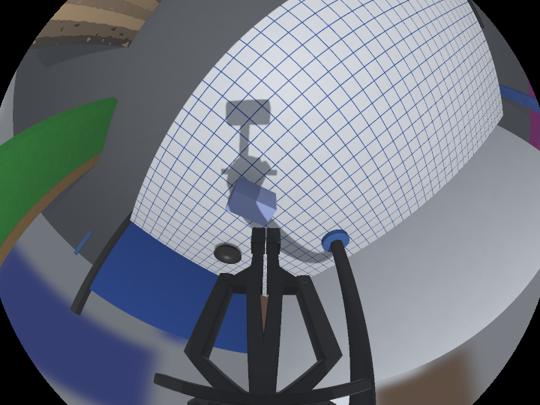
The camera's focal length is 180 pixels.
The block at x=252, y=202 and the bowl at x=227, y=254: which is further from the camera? bowl
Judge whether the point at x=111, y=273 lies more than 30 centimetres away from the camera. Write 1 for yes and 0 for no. 1
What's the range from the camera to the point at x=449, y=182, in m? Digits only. 0.445
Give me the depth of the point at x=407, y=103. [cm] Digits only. 28.5
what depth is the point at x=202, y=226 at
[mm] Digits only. 508
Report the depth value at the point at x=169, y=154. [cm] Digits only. 37.5
